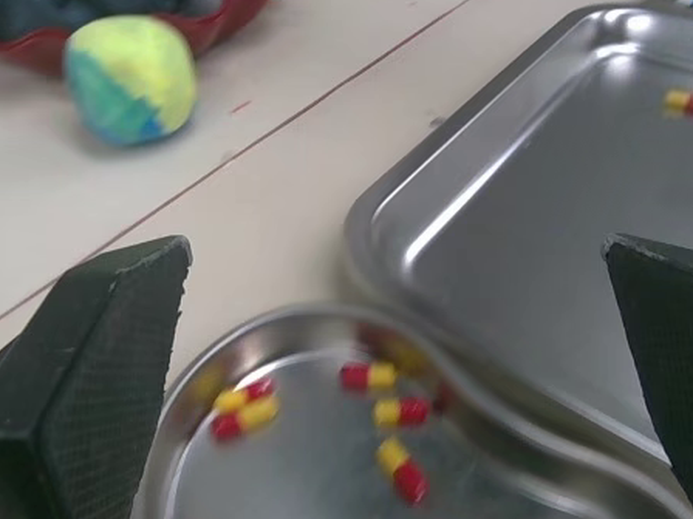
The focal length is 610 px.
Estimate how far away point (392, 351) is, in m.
0.213
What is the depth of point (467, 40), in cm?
40.9
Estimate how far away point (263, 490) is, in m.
0.189
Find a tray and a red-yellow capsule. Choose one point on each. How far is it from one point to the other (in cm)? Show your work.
Tray: at (297, 496), depth ~ 18.7 cm
Red-yellow capsule: at (410, 484), depth ~ 18.6 cm
Difference across the image ~ 3.5 cm
Depth difference = 18.7 - 18.6 = 0.1 cm
Straight-line distance = sqrt(difference across the image**2 + depth difference**2) = sqrt(3.5**2 + 0.1**2) = 3.5 cm
